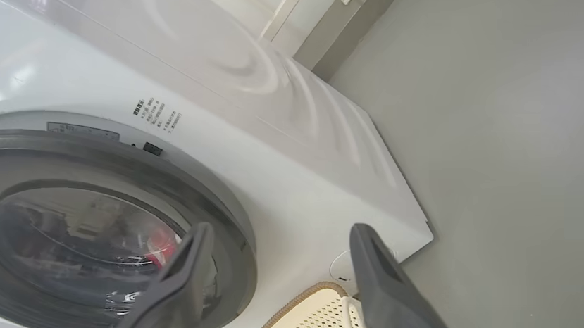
Q: Please report the distance between the lens and the point at (19, 259). In cm, please. Digits only.
A: 48.3
Q: Report the depth value at the point at (570, 128). In cm, please. Digits only.
A: 48.0
Q: I'm trying to figure out if the point at (179, 81) or the point at (427, 93) is closer to the camera. Which?
A: point at (179, 81)
